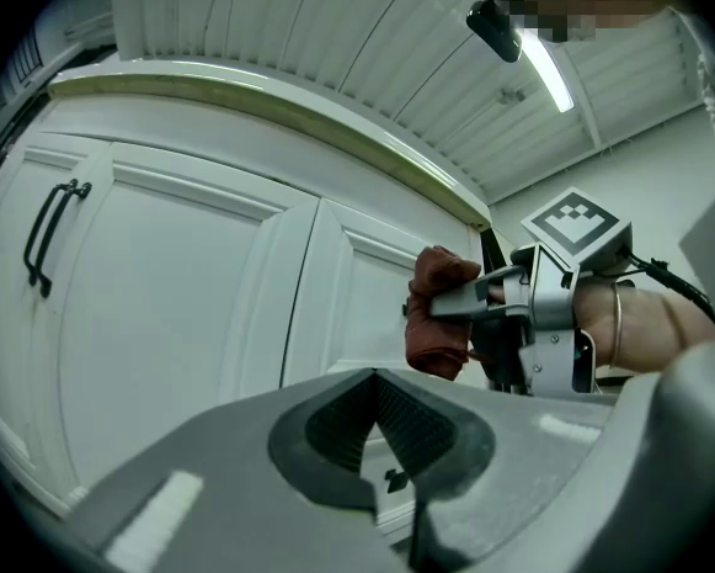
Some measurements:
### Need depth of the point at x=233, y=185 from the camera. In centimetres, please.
16.0 cm

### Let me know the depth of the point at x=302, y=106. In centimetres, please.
17.2 cm

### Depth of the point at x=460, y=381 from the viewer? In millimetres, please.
261 mm

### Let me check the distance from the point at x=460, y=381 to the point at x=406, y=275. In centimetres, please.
19.9 cm

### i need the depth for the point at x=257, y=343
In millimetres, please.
155 mm

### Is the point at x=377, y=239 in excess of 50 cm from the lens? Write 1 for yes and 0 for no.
0

